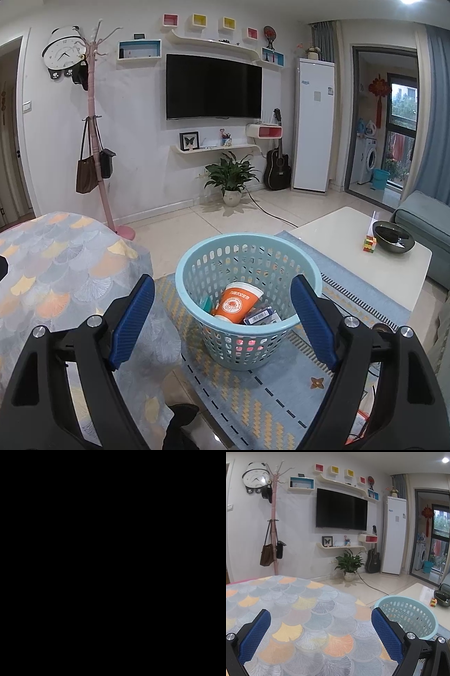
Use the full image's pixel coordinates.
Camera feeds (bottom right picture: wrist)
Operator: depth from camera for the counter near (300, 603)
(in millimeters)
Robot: 276 mm.
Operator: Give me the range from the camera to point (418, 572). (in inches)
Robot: 120 in.
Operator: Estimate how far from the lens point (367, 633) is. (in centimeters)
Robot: 20 cm.
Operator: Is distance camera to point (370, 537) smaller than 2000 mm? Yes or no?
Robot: No.
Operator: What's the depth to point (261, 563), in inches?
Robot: 49 in.
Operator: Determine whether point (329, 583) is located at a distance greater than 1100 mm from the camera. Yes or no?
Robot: Yes.
